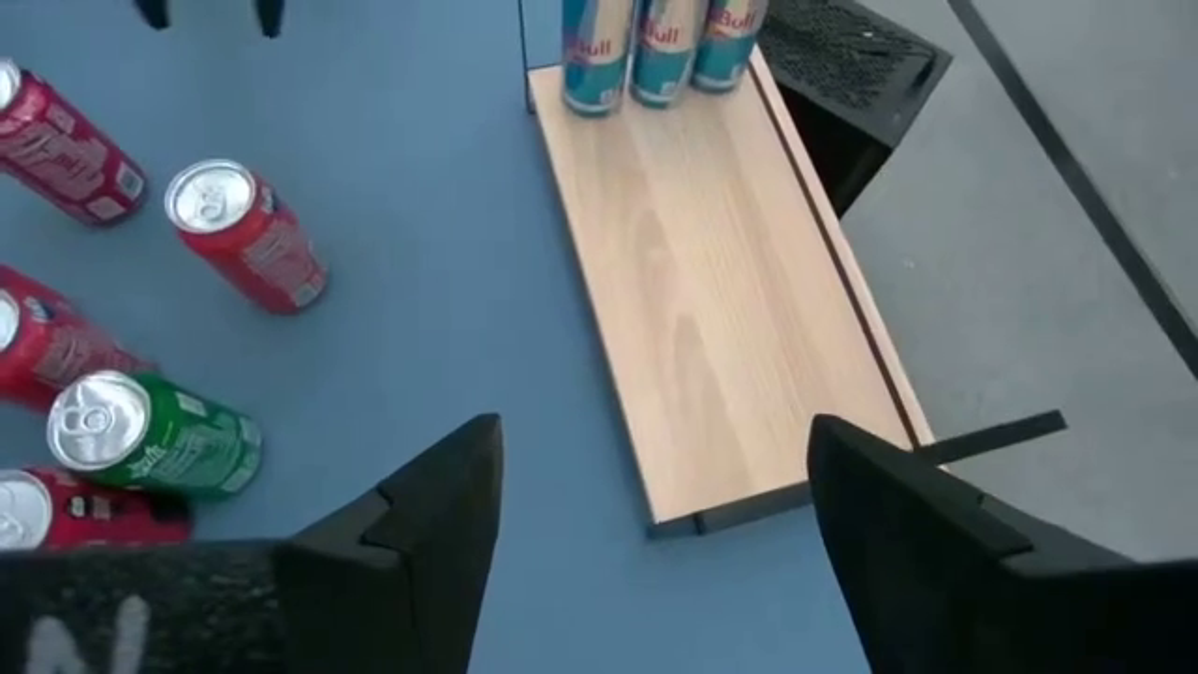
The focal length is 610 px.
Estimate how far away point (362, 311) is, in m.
0.487
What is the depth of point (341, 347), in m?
0.475
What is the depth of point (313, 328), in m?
0.479
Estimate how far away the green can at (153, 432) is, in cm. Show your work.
True size ≈ 12.4 cm
Edges: (49, 419), (261, 446)
Size in pixels = sqrt((261 - 49)^2 + (446 - 419)^2) = 214 px
Depth = focal length * true size / size in pixels = 610 * 12.4 / 214 = 35.3 cm
